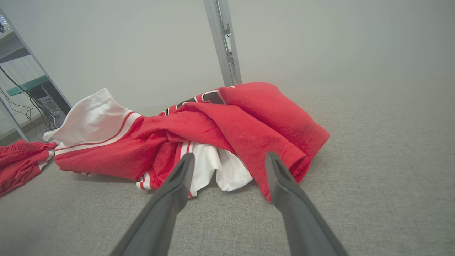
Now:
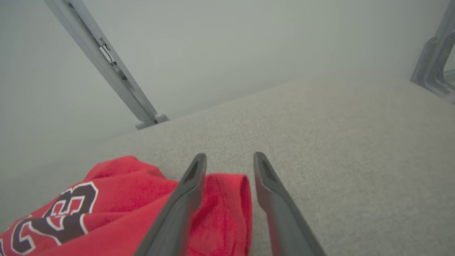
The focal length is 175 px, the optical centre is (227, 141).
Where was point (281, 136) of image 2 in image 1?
[384, 101]
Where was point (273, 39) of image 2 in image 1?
[370, 47]
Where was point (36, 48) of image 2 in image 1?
[177, 24]
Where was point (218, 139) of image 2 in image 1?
[324, 98]
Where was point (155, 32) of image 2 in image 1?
[268, 26]
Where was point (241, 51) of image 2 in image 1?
[336, 52]
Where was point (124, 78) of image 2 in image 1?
[229, 60]
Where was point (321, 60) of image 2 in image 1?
[413, 75]
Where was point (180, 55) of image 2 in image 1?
[281, 48]
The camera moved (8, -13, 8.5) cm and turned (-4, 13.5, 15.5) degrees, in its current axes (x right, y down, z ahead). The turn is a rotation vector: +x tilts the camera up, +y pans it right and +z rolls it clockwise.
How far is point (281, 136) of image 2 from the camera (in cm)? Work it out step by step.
Same point in image 1: (384, 101)
Lens distortion: small
Corrected for the turn = (384, 101) rotated by (4, -13.5, -15.5) degrees = (310, 64)
Parallax in y = 64 - 136 = -72 px
Pixels from centre = 64 - 141 = -77 px
Depth = (focal length · move down - pixels from centre · move ahead) / parallax = (175 · (-13) - (-77) · 8.5) / (-72) = (-2275 - (-654.5)) / (-72) = -1620.5 / (-72) = 22.5 cm
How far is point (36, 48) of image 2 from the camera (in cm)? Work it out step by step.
Same point in image 1: (177, 24)
Lens distortion: too large to triangulate
Depth by eye ≈ 43.1 cm
